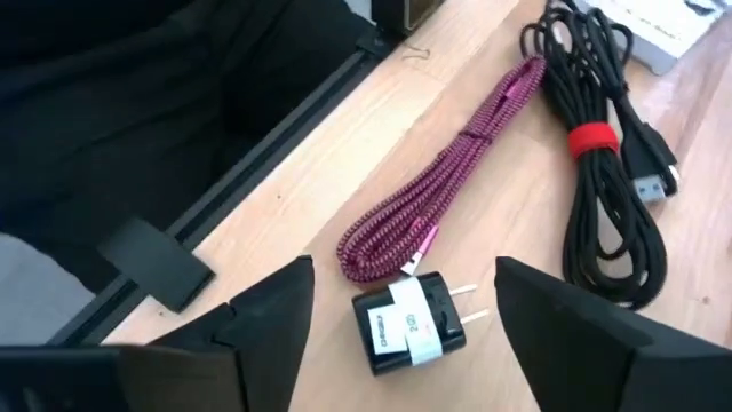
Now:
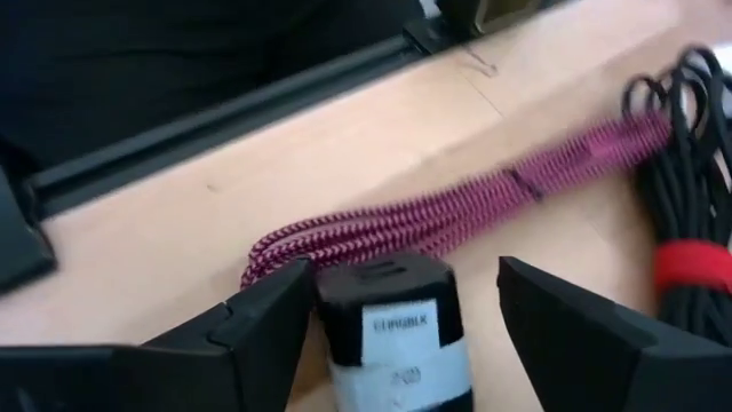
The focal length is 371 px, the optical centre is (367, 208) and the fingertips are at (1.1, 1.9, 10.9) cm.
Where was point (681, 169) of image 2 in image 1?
[567, 81]
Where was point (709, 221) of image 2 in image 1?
[592, 108]
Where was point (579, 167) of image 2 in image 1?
[504, 109]
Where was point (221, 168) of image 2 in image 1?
[280, 182]
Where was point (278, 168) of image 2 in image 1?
[315, 169]
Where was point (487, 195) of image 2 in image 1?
[457, 155]
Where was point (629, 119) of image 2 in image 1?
[526, 59]
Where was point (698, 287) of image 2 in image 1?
[593, 150]
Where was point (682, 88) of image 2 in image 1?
[552, 26]
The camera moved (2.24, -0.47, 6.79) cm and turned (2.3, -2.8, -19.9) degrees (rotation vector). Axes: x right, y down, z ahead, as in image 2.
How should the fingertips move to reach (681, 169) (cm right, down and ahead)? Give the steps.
In image 1: (567, 81)
Lens distortion: small
Without the rotation = (567, 81) rotated by (-2.3, 2.8, 19.9) degrees = (619, 173)
Shift in x = 619 − 681 = -62 px
Pixels from centre = 619 − 367 = 252 px
Depth = (focal length × move right − pixels from centre × move ahead) / shift = (371 × 2.24 − 252 × 6.79) / (-62) = (831.04 − 1711.08) / (-62) = -880.04 / (-62) = 14.2 cm
Right of the camera ≈ 12.2 cm
Down from the camera ≈ -1.5 cm
From the fingertips = (right, down, depth) − fingertips = (12.2, -1.5, 14.2) − (1.1, 1.9, 10.9) = (11.1, -3.4, 3.3) cm
If I closed now, would that point be between the fingertips? no
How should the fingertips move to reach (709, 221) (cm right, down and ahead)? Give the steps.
In image 1: (592, 108)
Lens distortion: small
Without the rotation = (592, 108) rotated by (-2.3, 2.8, 19.9) degrees = (635, 208)
Shift in x = 635 − 709 = -74 px
Pixels from centre = 635 − 367 = 268 px
Depth = (focal length × move right − pixels from centre × move ahead) / shift = (371 × 2.24 − 268 × 6.79) / (-74) = (831.04 − 1819.72) / (-74) = -988.68 / (-74) = 13.4 cm
Right of the camera ≈ 12.5 cm
Down from the camera ≈ 0.5 cm
From the fingertips = (right, down, depth) − fingertips = (12.5, 0.5, 13.4) − (1.1, 1.9, 10.9) = (11.4, -1.4, 2.5) cm
If I closed now, would that point be between the fingertips? no
